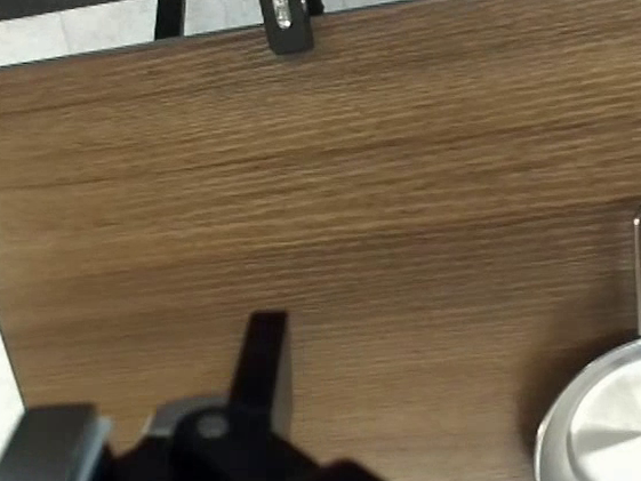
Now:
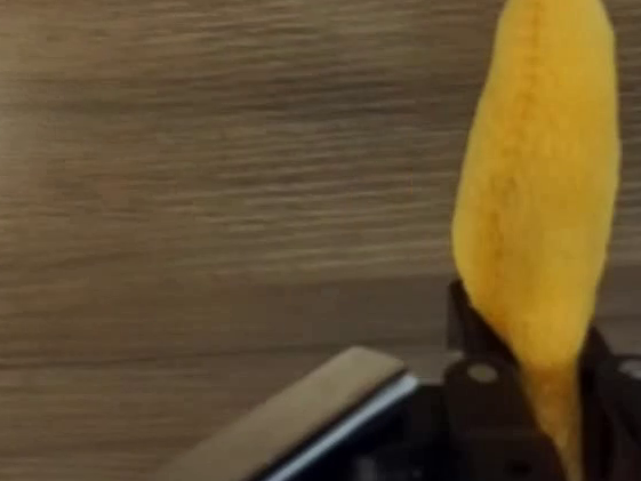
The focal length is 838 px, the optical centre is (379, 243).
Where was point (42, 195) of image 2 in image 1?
out of view
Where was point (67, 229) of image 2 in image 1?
out of view
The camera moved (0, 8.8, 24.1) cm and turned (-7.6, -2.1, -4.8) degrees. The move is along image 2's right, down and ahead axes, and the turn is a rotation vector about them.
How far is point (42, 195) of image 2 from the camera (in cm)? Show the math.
In image 1: out of view, so can't triangulate
Depth by eye ≈ 23.7 cm
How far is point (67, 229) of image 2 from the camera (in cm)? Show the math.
In image 1: out of view, so can't triangulate
Depth by eye ≈ 24.2 cm
